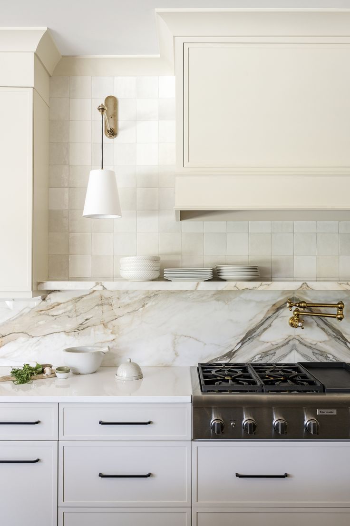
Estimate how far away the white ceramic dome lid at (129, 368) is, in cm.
200.0
